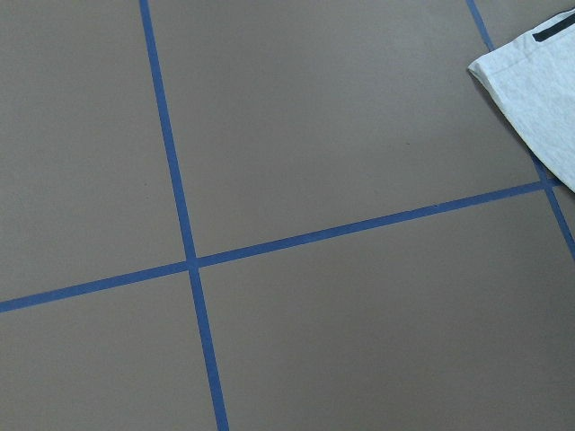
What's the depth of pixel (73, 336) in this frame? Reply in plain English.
Relative to the camera, pixel (73, 336) sits at a depth of 39.7cm.
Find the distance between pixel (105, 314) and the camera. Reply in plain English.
The distance from the camera to pixel (105, 314) comes out to 40.4cm.
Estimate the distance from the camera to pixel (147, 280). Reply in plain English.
The z-distance from the camera to pixel (147, 280) is 41.5cm.
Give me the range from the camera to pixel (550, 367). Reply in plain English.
In this image, the depth of pixel (550, 367) is roughly 42.5cm.
